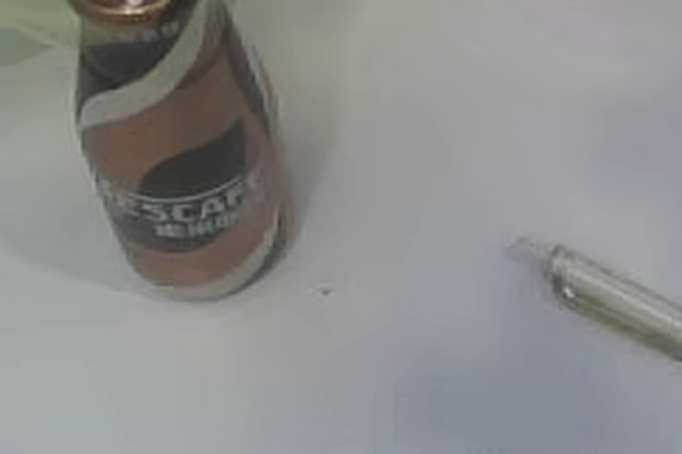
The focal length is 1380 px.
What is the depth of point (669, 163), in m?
0.448
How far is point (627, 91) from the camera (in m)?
0.464
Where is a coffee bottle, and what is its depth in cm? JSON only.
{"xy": [172, 91], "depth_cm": 35.5}
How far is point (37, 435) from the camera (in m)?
0.429
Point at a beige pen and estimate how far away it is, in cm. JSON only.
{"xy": [602, 295], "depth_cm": 41.8}
